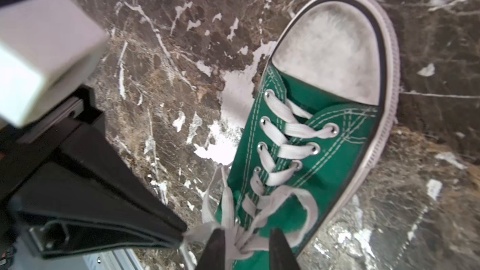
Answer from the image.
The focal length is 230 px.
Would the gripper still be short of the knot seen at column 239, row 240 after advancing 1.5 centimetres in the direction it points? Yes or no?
Yes
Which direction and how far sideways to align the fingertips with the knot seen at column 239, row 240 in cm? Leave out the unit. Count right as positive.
-0.3
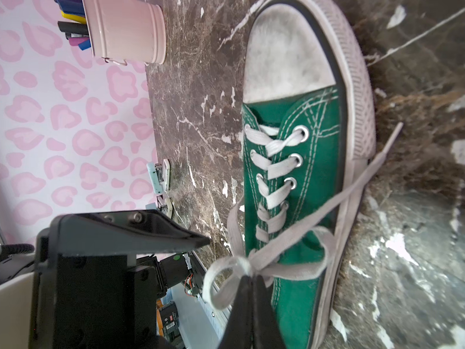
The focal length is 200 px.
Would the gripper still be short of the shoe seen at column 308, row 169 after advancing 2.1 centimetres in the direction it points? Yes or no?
Yes
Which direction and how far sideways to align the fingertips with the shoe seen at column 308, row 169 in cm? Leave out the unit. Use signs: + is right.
+3.7
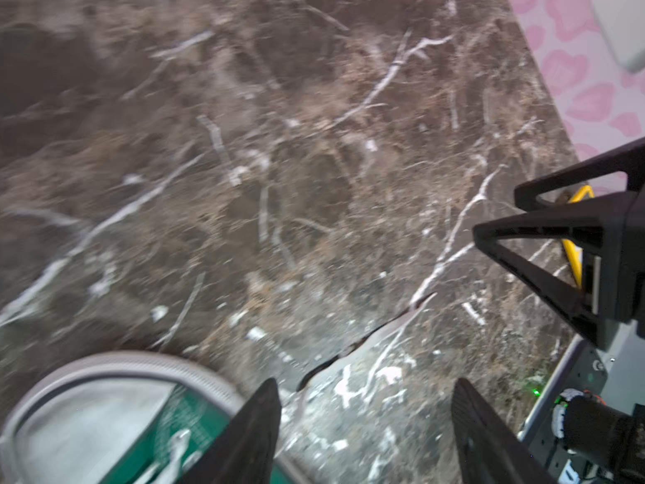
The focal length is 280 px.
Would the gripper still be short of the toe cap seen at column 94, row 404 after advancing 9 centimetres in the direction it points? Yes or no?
No
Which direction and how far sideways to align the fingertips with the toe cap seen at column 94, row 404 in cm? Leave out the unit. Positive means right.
-14.6
